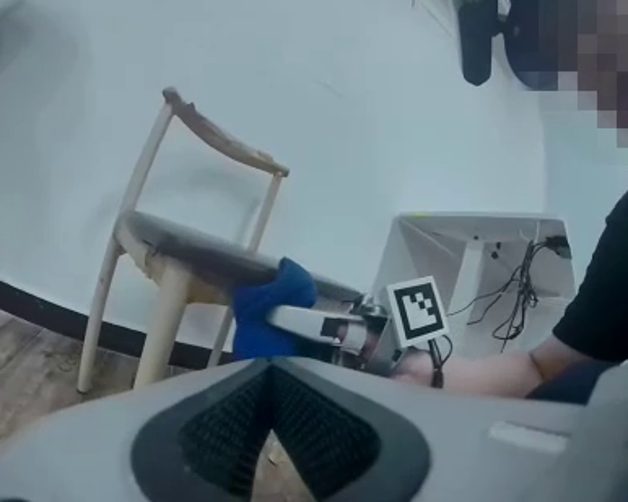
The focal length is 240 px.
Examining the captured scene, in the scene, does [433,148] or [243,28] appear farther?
[433,148]

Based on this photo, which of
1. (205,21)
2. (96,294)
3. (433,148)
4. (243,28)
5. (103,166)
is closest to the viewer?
(96,294)

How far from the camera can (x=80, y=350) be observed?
17.91 inches

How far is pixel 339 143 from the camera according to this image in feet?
2.85

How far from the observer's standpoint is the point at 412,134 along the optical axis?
3.520ft

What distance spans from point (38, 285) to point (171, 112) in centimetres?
61.0

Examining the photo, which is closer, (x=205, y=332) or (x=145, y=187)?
(x=145, y=187)

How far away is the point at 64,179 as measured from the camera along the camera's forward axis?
431 millimetres

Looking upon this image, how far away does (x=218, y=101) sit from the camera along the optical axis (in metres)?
0.63

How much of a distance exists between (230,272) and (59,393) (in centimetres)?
53.0

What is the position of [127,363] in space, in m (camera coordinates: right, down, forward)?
(-0.509, 0.330, 0.532)

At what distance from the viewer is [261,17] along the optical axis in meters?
0.66

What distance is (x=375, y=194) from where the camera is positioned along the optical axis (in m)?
0.98

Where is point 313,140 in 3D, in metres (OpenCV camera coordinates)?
(0.007, -0.383, 0.812)

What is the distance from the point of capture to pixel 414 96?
1.07 meters

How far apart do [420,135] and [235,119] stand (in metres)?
0.88

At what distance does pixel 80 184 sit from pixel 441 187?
1.48m

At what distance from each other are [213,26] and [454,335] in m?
1.31

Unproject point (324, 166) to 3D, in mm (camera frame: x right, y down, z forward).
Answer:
(43, -297, 845)

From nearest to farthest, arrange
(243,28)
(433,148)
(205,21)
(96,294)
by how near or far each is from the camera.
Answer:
1. (96,294)
2. (205,21)
3. (243,28)
4. (433,148)

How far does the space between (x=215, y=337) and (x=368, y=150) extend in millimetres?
882

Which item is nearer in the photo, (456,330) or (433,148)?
(456,330)

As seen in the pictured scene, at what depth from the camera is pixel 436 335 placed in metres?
0.26
